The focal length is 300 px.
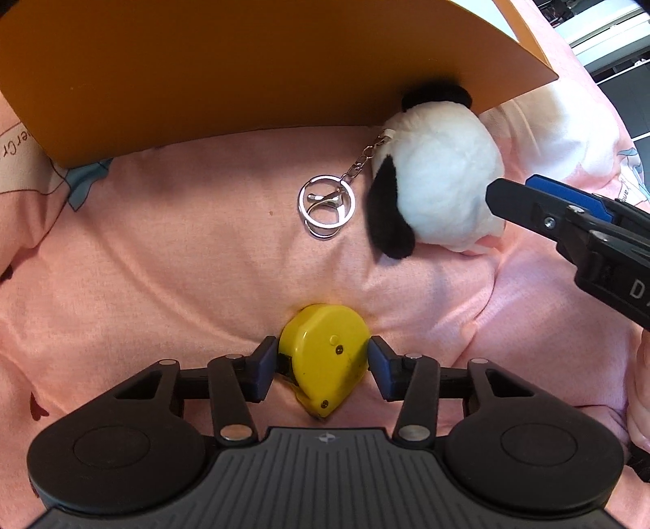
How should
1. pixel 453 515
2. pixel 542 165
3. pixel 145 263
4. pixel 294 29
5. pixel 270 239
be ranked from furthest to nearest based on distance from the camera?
1. pixel 542 165
2. pixel 270 239
3. pixel 145 263
4. pixel 294 29
5. pixel 453 515

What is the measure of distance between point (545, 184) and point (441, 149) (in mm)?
79

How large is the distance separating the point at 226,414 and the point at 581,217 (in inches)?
5.22

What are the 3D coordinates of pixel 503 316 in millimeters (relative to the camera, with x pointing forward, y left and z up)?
(179, -121, -30)

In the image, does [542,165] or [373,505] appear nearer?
[373,505]

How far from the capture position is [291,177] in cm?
15.6

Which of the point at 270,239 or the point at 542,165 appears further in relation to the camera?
the point at 542,165

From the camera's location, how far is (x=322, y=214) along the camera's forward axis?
16.0cm

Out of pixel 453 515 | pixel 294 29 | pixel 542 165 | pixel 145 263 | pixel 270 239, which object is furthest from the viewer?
pixel 542 165

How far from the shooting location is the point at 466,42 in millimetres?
98

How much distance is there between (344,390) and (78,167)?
7.10 inches

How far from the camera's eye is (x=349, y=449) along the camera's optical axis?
5.5 cm

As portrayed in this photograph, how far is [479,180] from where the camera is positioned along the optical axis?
0.131 m

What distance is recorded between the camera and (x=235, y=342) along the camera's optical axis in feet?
0.452

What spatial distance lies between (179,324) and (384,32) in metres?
0.154

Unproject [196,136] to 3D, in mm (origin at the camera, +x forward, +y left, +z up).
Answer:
(137, 67, 70)

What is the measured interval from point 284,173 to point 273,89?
4.8cm

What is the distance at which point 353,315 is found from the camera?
0.479ft

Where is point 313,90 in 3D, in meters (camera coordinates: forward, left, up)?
(0.128, 0.006, 0.087)

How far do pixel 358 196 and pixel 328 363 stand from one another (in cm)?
9.3

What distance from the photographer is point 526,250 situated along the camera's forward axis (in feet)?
0.673

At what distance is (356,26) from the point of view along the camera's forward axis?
0.084 meters
